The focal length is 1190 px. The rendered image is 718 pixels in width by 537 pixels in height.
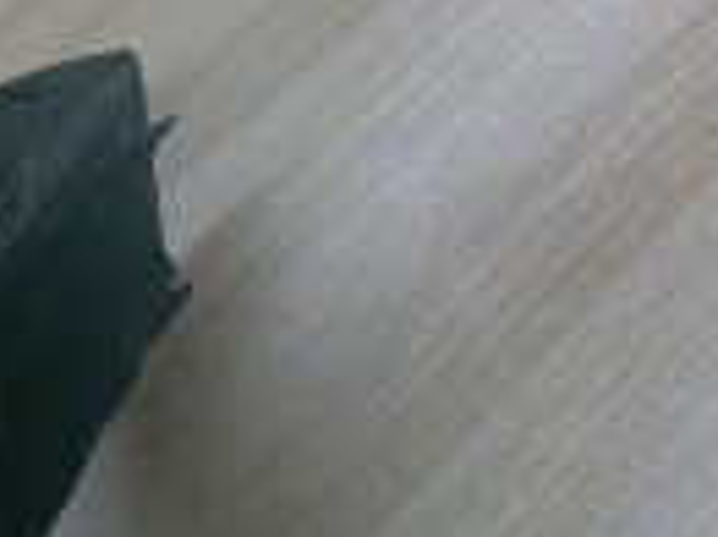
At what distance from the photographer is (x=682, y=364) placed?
10.8 centimetres

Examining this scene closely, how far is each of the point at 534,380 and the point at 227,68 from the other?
0.147 ft

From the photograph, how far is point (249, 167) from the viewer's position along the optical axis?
0.119 m

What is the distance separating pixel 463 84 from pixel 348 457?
38 millimetres

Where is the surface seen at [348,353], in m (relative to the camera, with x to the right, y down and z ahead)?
(-0.001, 0.008, 0.112)

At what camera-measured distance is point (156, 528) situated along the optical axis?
0.109 meters

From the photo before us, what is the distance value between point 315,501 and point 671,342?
1.38 inches

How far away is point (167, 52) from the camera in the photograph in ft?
0.408

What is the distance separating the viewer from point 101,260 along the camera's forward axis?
91 mm

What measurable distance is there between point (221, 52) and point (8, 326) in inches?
2.09

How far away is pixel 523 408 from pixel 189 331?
1.25 inches

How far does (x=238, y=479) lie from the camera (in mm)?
109

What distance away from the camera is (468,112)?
118 millimetres

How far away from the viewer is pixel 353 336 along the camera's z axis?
11.2 centimetres

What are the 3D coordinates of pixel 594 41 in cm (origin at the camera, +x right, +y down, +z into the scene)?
(2.4, -2.3, 11.9)

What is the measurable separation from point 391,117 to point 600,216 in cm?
2.3

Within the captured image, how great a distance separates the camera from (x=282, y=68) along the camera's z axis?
0.122m

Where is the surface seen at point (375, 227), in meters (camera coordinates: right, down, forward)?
(0.002, -0.004, 0.115)
